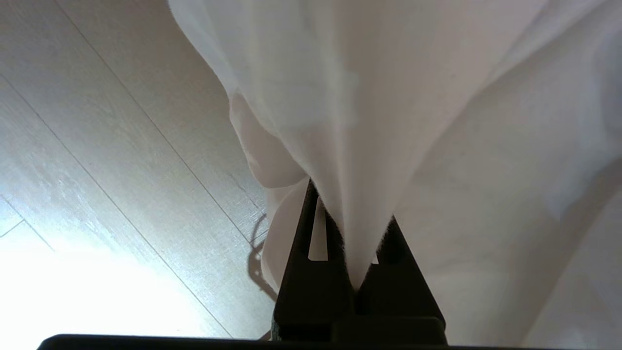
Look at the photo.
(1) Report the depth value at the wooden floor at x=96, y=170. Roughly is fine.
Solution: approximately 30 inches
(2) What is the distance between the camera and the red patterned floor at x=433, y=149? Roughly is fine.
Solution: I don't see the red patterned floor anywhere in the frame.
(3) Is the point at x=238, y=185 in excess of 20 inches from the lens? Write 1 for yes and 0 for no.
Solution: 1
